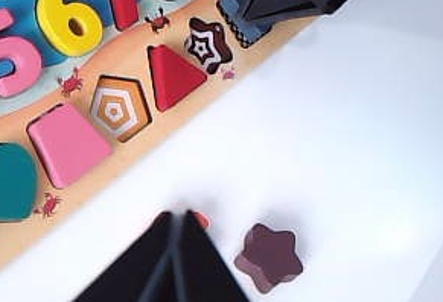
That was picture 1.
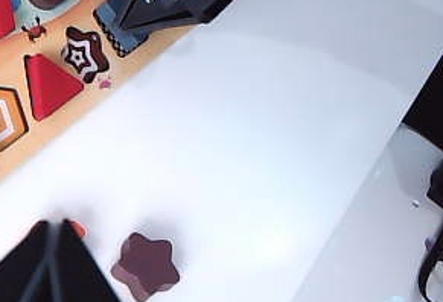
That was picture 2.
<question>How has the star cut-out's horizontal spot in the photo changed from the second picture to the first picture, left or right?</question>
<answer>right</answer>
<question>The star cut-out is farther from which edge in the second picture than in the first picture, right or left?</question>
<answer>right</answer>
